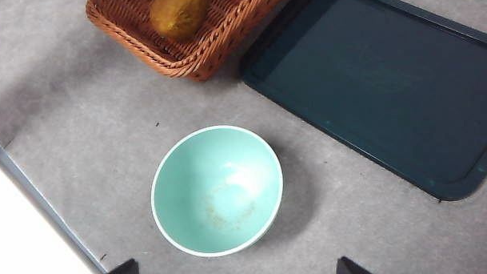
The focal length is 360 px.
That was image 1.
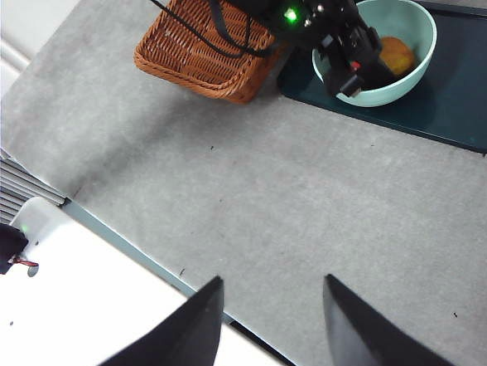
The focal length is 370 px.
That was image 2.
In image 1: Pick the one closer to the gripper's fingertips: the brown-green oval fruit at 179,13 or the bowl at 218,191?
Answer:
bowl
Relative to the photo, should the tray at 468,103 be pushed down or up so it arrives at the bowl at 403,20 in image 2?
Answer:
up
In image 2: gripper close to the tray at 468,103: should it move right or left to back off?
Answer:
left
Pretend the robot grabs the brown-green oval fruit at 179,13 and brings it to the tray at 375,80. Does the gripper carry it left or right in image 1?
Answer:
right
